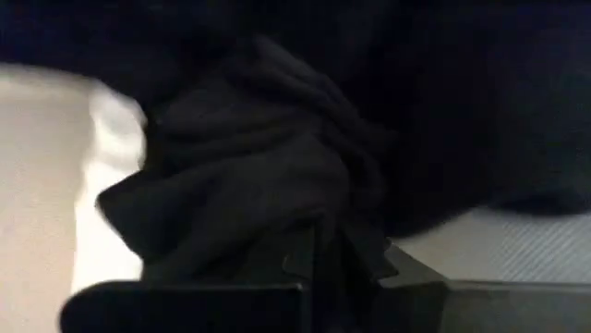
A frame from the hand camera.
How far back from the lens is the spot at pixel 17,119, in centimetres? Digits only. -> 22.6
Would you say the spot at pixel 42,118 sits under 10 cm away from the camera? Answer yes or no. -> No.
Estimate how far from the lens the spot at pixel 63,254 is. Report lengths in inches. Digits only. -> 8.6
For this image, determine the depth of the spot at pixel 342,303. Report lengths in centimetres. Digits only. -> 8.1
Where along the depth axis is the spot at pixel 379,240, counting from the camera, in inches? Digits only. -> 2.8
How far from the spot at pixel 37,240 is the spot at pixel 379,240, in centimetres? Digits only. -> 25.9
